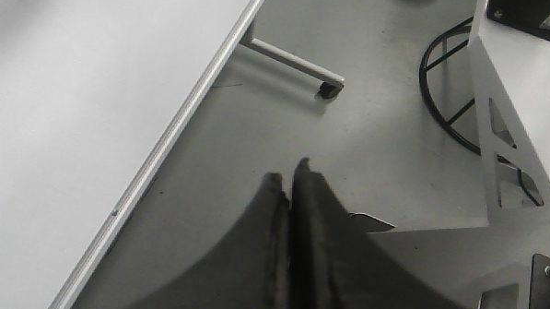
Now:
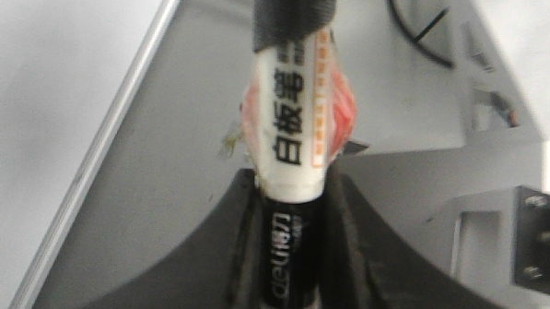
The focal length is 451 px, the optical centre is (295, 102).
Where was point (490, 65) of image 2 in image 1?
[515, 141]
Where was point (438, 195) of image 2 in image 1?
[460, 274]
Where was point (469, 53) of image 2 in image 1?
[494, 129]
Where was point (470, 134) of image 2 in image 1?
[495, 212]
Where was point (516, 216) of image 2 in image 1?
[532, 284]
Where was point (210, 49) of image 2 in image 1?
[245, 115]
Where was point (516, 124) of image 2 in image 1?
[539, 203]
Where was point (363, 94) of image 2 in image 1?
[391, 173]
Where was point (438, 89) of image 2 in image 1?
[468, 175]
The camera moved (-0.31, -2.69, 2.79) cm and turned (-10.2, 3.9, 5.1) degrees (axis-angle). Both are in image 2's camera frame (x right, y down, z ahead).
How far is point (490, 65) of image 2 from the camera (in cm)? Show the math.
Match in image 1: (515, 141)
Lens distortion: small
With the camera's turn undone = (515, 141) rotated by (10.2, -3.9, -5.1) degrees = (478, 43)
Parallax in y = 43 - 65 = -22 px
Pixels from centre = 43 - 102 = -59 px
Depth = (focal length × move down - pixels from centre × move ahead) / parallax = (451 × (-2.69) - (-59) × 2.79) / (-22) = (-1213.19 - (-164.61)) / (-22) = -1048.58 / (-22) = 47.7 cm
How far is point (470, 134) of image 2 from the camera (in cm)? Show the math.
Match in image 1: (495, 212)
Lens distortion: small
With the camera's turn undone = (495, 212) rotated by (10.2, -3.9, -5.1) degrees = (460, 112)
Parallax in y = 112 - 134 = -22 px
Pixels from centre = 112 - 102 = 10 px
Depth = (focal length × move down - pixels from centre × move ahead) / parallax = (451 × (-2.69) - 10 × 2.79) / (-22) = (-1213.19 - 27.9) / (-22) = -1241.09 / (-22) = 56.4 cm
